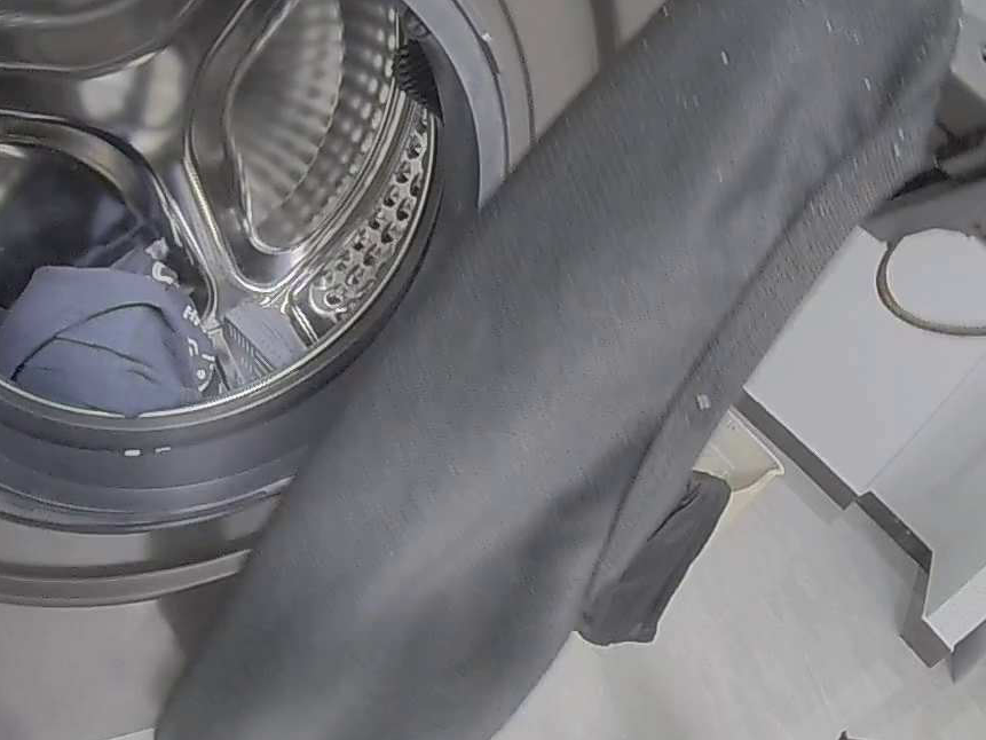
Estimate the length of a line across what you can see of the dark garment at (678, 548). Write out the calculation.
Real size ≈ 26.2 cm
Opposite edges: (602, 645), (729, 485)
Size in the image = √((729 - 602)² + (645 - 485)²) = 204 px
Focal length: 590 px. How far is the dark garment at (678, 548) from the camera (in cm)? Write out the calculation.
Depth = focal length × real size / size in the image = 590 × 26.2 / 204 = 75.8 cm
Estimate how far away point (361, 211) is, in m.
0.569
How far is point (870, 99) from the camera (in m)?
0.111
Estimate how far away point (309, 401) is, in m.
0.391
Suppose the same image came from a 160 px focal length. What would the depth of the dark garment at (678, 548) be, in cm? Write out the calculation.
Depth = focal length × real size / size in the image = 160 × 26.2 / 204 = 20.5 cm
